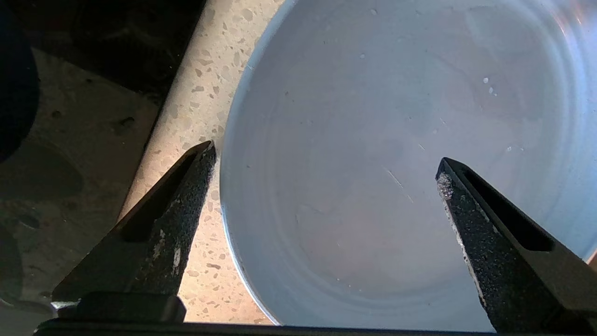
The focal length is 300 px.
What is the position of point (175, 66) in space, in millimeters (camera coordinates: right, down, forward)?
(-48, -41, 118)

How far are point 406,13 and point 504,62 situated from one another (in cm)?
6.2

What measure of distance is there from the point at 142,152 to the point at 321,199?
0.08 meters

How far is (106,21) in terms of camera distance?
10.4 cm

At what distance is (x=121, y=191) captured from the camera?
128 millimetres

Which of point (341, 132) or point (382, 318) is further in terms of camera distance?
point (382, 318)

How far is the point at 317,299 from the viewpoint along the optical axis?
0.529ft

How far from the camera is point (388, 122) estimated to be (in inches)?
5.77

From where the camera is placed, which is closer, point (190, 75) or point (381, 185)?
point (190, 75)

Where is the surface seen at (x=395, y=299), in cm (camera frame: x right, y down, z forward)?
(5.8, 7.7, 18.2)

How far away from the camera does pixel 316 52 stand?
4.80 inches

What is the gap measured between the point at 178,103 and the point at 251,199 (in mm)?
50

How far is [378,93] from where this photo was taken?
5.49 inches

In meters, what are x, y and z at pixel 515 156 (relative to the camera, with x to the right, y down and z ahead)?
(0.122, -0.008, 0.171)

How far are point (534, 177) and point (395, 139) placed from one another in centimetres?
9.4

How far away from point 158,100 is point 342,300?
13.7cm

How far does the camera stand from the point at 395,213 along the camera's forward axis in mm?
166

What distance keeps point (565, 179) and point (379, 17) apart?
144 millimetres

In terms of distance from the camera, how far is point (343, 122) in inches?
5.53

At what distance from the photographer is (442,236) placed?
0.580 feet
